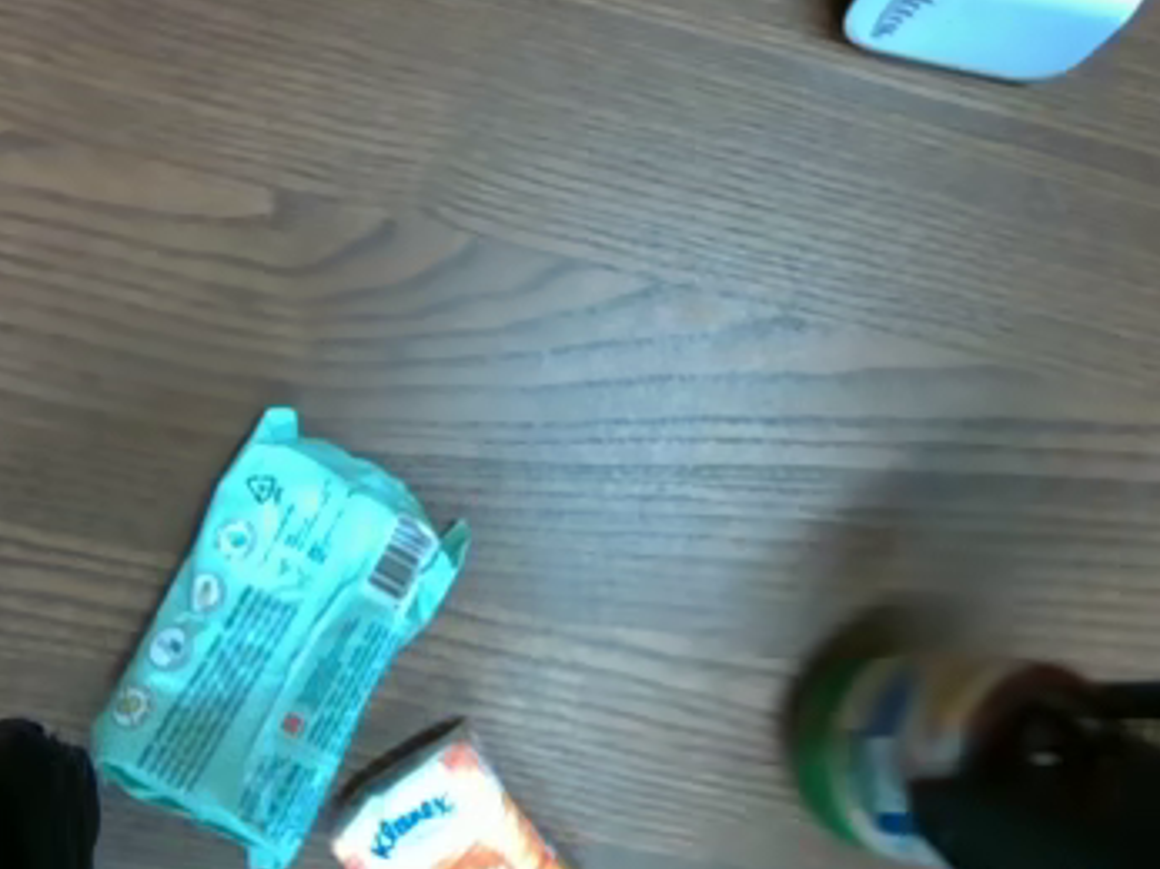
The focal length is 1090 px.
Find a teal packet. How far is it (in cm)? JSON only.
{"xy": [322, 566], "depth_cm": 33.5}
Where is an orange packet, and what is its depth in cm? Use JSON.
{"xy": [446, 857], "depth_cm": 32.8}
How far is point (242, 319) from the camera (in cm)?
35.3
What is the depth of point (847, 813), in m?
0.340
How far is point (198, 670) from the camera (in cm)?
31.9
